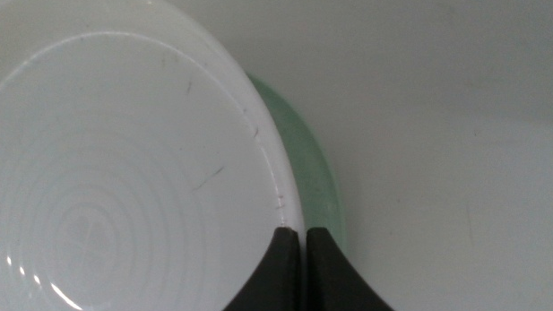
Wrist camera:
**Question:** When you look at this picture and think about how far things are from the camera, which would you say is nearer, the white bowl near column 125, row 164 or the green bowl near column 318, row 181?
A. the white bowl
B. the green bowl
**Answer:** A

**Question:** When you look at this picture and think about how far things are from the camera, which would you say is nearer, the point at column 371, row 236 or the point at column 49, row 25?
A. the point at column 49, row 25
B. the point at column 371, row 236
**Answer:** A

**Question:** When you look at this picture and think about how far things are from the camera, which would you say is nearer, the point at column 208, row 191 or the point at column 271, row 38?
A. the point at column 208, row 191
B. the point at column 271, row 38
**Answer:** A

**Question:** What distance is the point at column 37, row 35 from the camera at?
A. 21 inches
B. 3 inches
C. 11 inches
D. 6 inches
**Answer:** D

